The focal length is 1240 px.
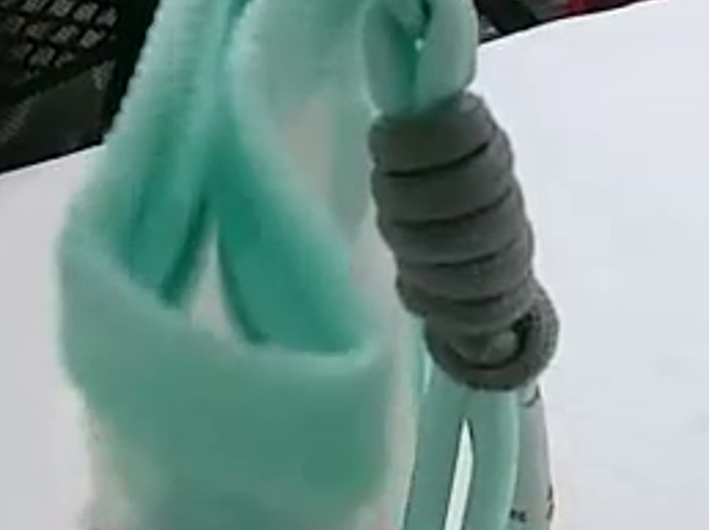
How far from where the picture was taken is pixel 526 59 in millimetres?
552

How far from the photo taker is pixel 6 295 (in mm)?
405

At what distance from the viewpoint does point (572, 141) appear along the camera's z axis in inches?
19.44

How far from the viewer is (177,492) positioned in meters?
0.100

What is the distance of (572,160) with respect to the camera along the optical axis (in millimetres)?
483

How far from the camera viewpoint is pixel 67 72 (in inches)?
30.25

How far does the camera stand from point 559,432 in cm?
36.1

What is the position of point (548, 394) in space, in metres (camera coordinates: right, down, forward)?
(0.058, 0.039, 0.375)

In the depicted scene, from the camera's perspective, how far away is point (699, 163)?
1.578ft

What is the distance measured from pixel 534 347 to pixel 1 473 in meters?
0.236

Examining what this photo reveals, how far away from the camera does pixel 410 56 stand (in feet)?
0.427

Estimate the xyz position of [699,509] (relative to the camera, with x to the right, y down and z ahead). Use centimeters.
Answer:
(9.2, 6.5, 33.9)

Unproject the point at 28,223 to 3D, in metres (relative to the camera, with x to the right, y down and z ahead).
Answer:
(-0.117, -0.015, 0.438)
